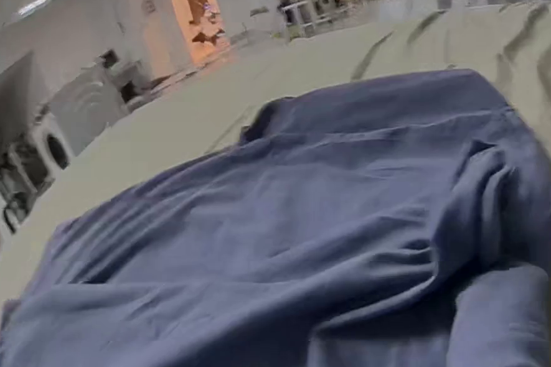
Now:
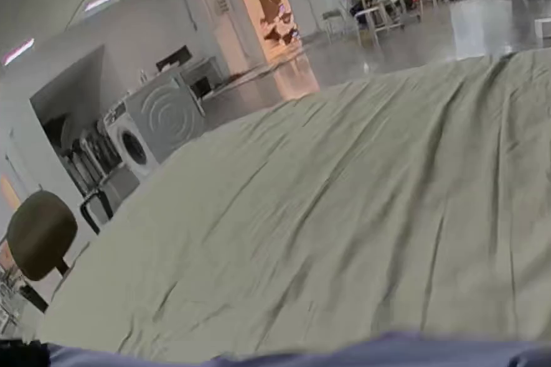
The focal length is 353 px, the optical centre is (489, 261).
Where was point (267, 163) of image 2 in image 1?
[175, 124]
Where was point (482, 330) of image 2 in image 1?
hidden
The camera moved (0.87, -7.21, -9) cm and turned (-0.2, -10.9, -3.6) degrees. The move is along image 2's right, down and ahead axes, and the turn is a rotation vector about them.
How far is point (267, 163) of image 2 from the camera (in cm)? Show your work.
In image 1: (175, 124)
Lens distortion: too large to triangulate
Estimated depth ≈ 60.1 cm
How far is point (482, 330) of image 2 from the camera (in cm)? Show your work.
In image 1: hidden, so can't triangulate
Estimated depth ≈ 27.6 cm
